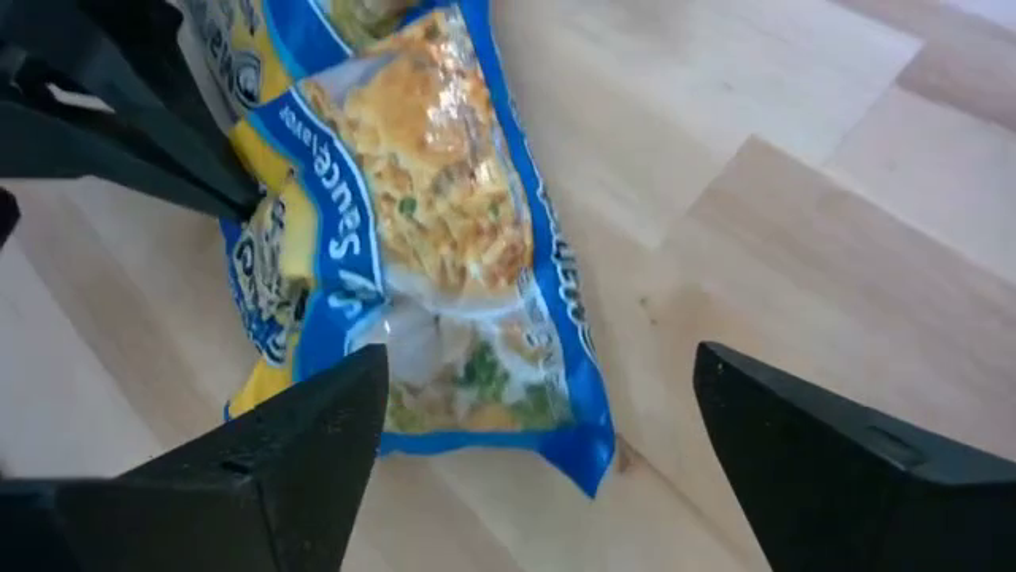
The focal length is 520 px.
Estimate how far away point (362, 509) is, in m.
0.17
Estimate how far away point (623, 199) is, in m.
0.15
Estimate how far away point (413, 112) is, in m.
0.14
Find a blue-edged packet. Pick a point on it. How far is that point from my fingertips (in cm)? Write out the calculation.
Where the fingertips would meet: pixel (557, 371), depth ≈ 10.9 cm
Blue-edged packet: pixel (400, 248), depth ≈ 13.0 cm
Ahead = object depth - fingertip depth = 13.0 - 10.9 = 2.1 cm
Right of the fingertips ≈ -3.7 cm
Down from the fingertips ≈ -2.7 cm
Total distance = √(ahead² + right² + down²) = √(2.1² + (-3.7)² + (-2.7)²) = 5.0 cm
